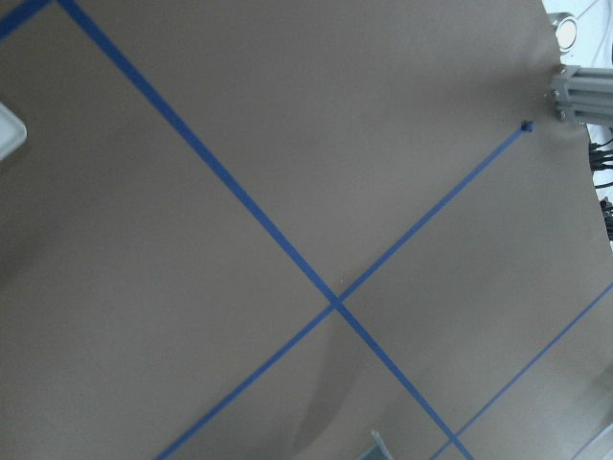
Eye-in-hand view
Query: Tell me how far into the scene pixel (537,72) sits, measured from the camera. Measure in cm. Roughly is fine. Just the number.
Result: 53
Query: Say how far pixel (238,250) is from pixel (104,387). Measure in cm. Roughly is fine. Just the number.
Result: 19
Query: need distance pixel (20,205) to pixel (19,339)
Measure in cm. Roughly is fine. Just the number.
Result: 12
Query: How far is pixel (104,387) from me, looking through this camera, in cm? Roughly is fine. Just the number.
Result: 44
